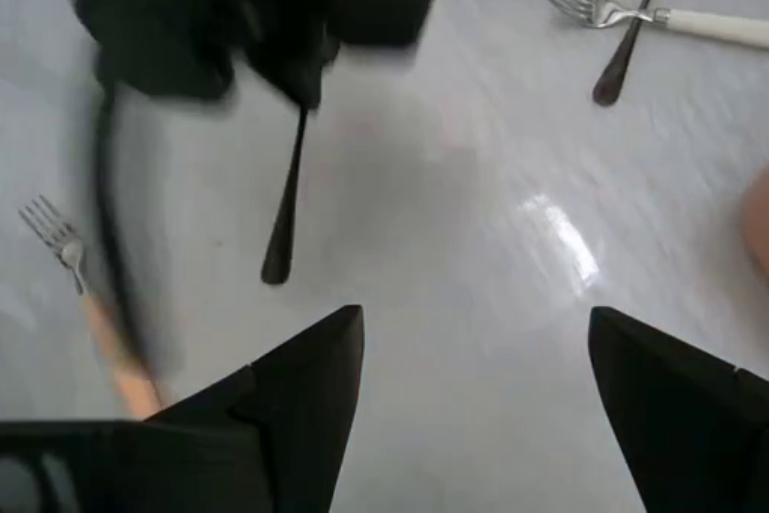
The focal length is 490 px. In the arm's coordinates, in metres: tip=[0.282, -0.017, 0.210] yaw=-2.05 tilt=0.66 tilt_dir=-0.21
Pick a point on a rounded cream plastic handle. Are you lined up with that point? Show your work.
Rounded cream plastic handle: pixel (754, 32)
Going straight down, the gripper lands at: (517, 360)
Gap right in the picture ≈ 0.162 m
Gap up in the picture ≈ 0.209 m
Picture right, in the arm's axes = (cos(yaw), sin(yaw)) = (cos(-2.05), sin(-2.05)) = (-0.461, -0.887)
Picture up, in the arm's axes = (-sin(yaw), cos(yaw)) = (0.887, -0.461)
Move = gap right × picture right + gap up × picture up = 0.162 × (-0.461, -0.887) + 0.209 × (0.887, -0.461) = (0.111, -0.240) m
Goal = tip + move = (0.282, -0.017) + (0.111, -0.240) = (0.393, -0.257) m
Distance to move = √(0.111² + (-0.240)²) = 0.264 m
Lined up (within 0.02 m)? 0.264 ≥ 0.02, so no
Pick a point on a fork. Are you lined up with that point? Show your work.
Fork: pixel (584, 6)
Going straight down, the gripper lands at: (517, 360)
Gap right in the picture ≈ 0.057 m
Gap up in the picture ≈ 0.250 m
Picture right, in the arm's axes = (cos(yaw), sin(yaw)) = (cos(-2.05), sin(-2.05)) = (-0.461, -0.887)
Picture up, in the arm's axes = (-sin(yaw), cos(yaw)) = (0.887, -0.461)
Move = gap right × picture right + gap up × picture up = 0.057 × (-0.461, -0.887) + 0.250 × (0.887, -0.461) = (0.195, -0.166) m
Goal = tip + move = (0.282, -0.017) + (0.195, -0.166) = (0.477, -0.183) m
Distance to move = √(0.195² + (-0.166)²) = 0.256 m
Lined up (within 0.02 m)? 0.256 ≥ 0.02, so no
